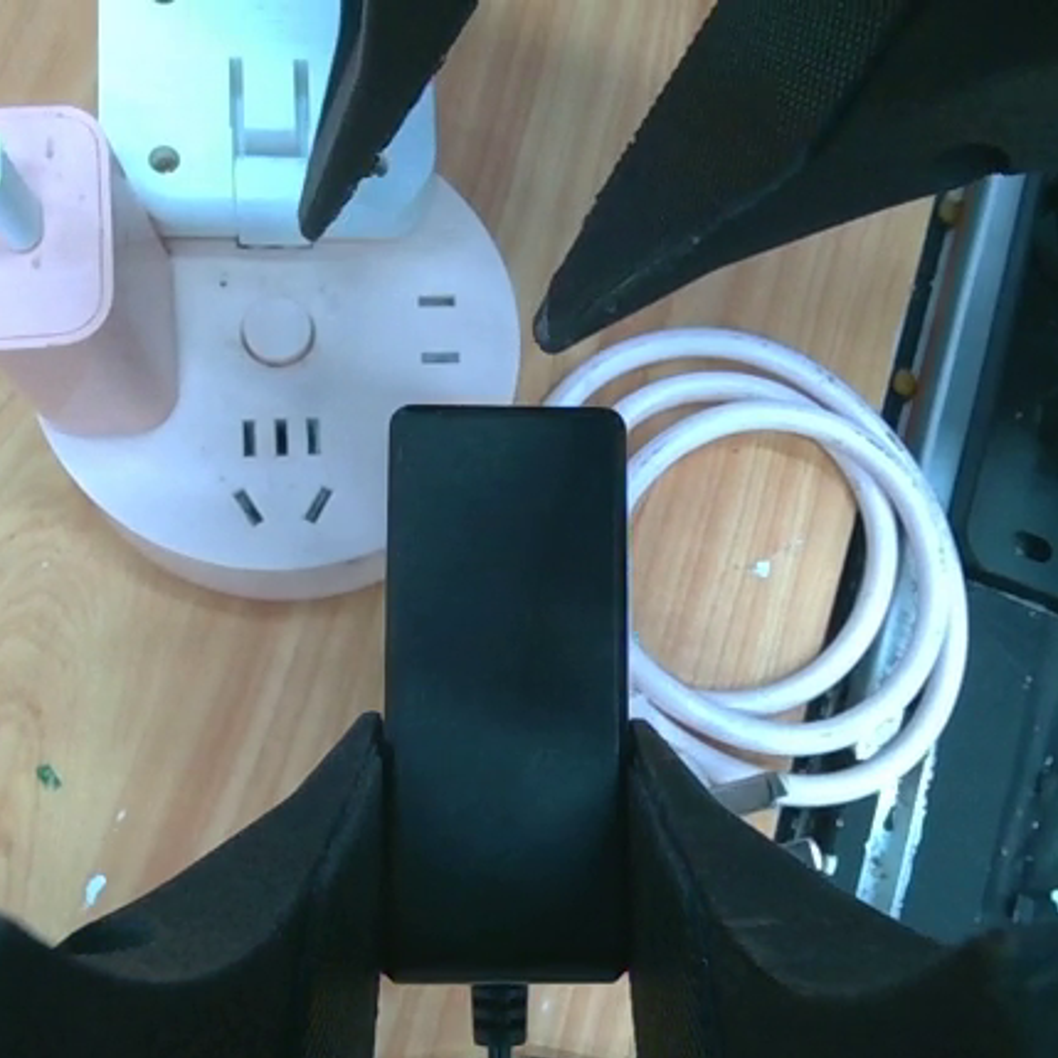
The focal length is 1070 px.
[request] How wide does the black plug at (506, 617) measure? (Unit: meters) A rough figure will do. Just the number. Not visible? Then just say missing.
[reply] 0.03
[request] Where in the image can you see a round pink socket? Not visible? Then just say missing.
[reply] (282, 469)
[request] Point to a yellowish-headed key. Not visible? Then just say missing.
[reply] missing
